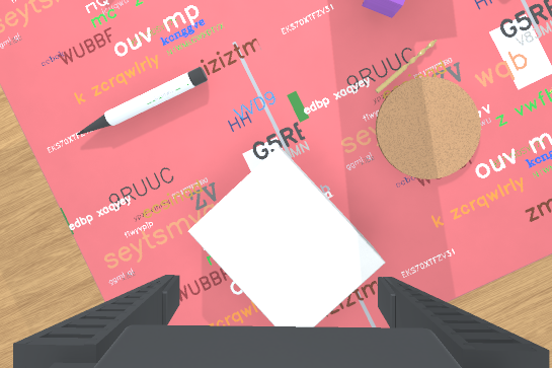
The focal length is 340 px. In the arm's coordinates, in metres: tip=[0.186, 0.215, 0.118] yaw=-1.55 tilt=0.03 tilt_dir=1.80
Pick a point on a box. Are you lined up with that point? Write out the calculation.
Box: at (287, 244)
Where the gripper would land: (282, 224)
Offset right in the image: about 0.004 m
Offset up in the image: about -0.015 m
Image right, in the arm's axes = (cos(yaw), sin(yaw)) = (cos(-1.55), sin(-1.55)) = (0.021, -1.000)
Image up, in the arm's axes = (-sin(yaw), cos(yaw)) = (1.000, 0.021)
Move = offset right * image right + offset up * image up = 0.004 * (0.021, -1.000) + (-0.015) * (1.000, 0.021) = (-0.015, -0.004) m
New position = tip + move = (0.186, 0.215) + (-0.015, -0.004) = (0.171, 0.211) m
Distance to move = sqrt((-0.015)^2 + (-0.004)^2) = 0.016 m
Lined up (within 0.02 m)? 0.016 < 0.02, so yes
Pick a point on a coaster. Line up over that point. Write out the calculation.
Coaster: at (427, 128)
Where the gripper would land: (282, 224)
Offset right in the image: about 0.125 m
Offset up in the image: about 0.075 m
Image right, in the arm's axes = (cos(yaw), sin(yaw)) = (cos(-1.55), sin(-1.55)) = (0.021, -1.000)
Image up, in the arm's axes = (-sin(yaw), cos(yaw)) = (1.000, 0.021)
Move = offset right * image right + offset up * image up = 0.125 * (0.021, -1.000) + 0.075 * (1.000, 0.021) = (0.078, -0.123) m
New position = tip + move = (0.186, 0.215) + (0.078, -0.123) = (0.264, 0.092) m
Distance to move = sqrt(0.078^2 + (-0.123)^2) = 0.146 m
Already lined up (within 0.02 m)? 0.146 >= 0.02, so no
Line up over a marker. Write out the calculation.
Marker: at (148, 99)
Where the gripper would land: (282, 224)
Offset right in the image: about -0.117 m
Offset up in the image: about 0.098 m
Image right, in the arm's axes = (cos(yaw), sin(yaw)) = (cos(-1.55), sin(-1.55)) = (0.021, -1.000)
Image up, in the arm's axes = (-sin(yaw), cos(yaw)) = (1.000, 0.021)
Move = offset right * image right + offset up * image up = -0.117 * (0.021, -1.000) + 0.098 * (1.000, 0.021) = (0.096, 0.119) m
New position = tip + move = (0.186, 0.215) + (0.096, 0.119) = (0.282, 0.334) m
Distance to move = sqrt(0.096^2 + 0.119^2) = 0.153 m
Already lined up (within 0.02 m)? 0.153 >= 0.02, so no
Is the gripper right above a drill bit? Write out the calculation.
Drill bit: at (403, 68)
Where the gripper would land: (282, 224)
Offset right in the image: about 0.104 m
Offset up in the image: about 0.127 m
Image right, in the arm's axes = (cos(yaw), sin(yaw)) = (cos(-1.55), sin(-1.55)) = (0.021, -1.000)
Image up, in the arm's axes = (-sin(yaw), cos(yaw)) = (1.000, 0.021)
Move = offset right * image right + offset up * image up = 0.104 * (0.021, -1.000) + 0.127 * (1.000, 0.021) = (0.129, -0.101) m
New position = tip + move = (0.186, 0.215) + (0.129, -0.101) = (0.315, 0.114) m
Distance to move = sqrt(0.129^2 + (-0.101)^2) = 0.164 m
Lined up (within 0.02 m)? 0.164 >= 0.02, so no
